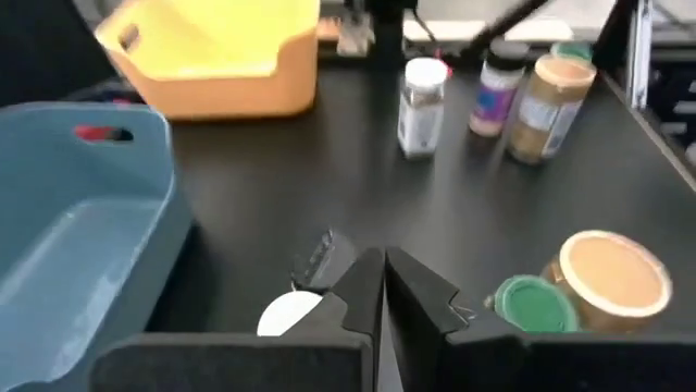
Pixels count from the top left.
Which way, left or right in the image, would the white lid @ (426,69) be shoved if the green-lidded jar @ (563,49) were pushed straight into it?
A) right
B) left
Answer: B) left
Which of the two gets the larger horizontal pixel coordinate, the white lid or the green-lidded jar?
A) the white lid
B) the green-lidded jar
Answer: B) the green-lidded jar
